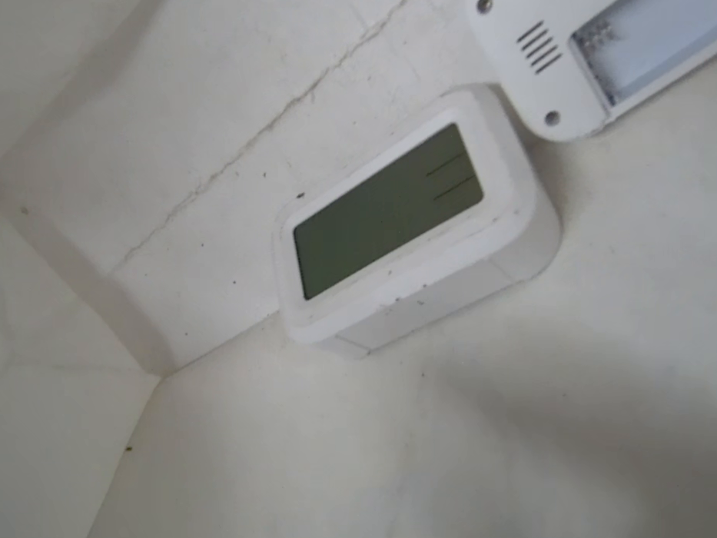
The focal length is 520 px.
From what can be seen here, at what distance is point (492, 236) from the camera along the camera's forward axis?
0.497ft

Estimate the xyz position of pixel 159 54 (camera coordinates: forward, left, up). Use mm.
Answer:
(198, 78, 77)

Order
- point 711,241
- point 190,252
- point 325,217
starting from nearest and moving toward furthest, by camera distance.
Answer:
1. point 711,241
2. point 325,217
3. point 190,252

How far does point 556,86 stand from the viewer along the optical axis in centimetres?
15.9

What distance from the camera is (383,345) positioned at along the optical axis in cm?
18.9

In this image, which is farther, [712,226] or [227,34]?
[227,34]

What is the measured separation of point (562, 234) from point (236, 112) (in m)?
0.130

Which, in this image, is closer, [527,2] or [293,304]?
[527,2]

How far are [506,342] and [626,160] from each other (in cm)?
6.0

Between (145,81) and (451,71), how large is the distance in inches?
4.72

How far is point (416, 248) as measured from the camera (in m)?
0.164

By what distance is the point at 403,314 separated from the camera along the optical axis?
0.174 meters

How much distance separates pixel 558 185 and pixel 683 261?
42 mm

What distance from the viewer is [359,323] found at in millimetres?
174

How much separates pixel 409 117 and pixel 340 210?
0.142ft

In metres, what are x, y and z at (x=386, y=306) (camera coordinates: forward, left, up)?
(0.168, -0.008, -0.012)

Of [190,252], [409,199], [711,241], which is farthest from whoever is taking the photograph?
[190,252]

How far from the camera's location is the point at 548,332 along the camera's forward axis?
15.6cm

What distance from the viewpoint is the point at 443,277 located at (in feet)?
0.523

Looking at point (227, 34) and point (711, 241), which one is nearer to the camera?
point (711, 241)

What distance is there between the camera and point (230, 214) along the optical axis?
234 mm

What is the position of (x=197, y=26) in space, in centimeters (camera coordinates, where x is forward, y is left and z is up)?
(19.1, 6.0, 8.3)
